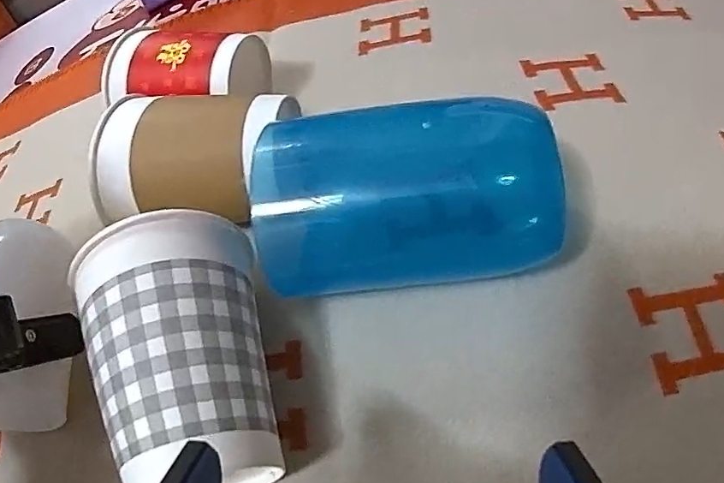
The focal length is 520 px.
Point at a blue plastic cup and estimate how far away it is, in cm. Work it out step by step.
Location: (418, 192)
Endpoints: (251, 211), (563, 179)
Size in the image = √((563 − 251)² + (211 − 179)²) = 314 px
Real size ≈ 10.2 cm
Depth = focal length × real size ÷ size in the image = 520 × 10.2 ÷ 314 = 16.9 cm
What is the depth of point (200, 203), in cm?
20.2
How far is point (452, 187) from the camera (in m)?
0.162
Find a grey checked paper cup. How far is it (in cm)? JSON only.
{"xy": [162, 285], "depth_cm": 15.0}
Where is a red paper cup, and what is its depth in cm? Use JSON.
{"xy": [152, 61], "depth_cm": 23.2}
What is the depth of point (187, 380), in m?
0.141
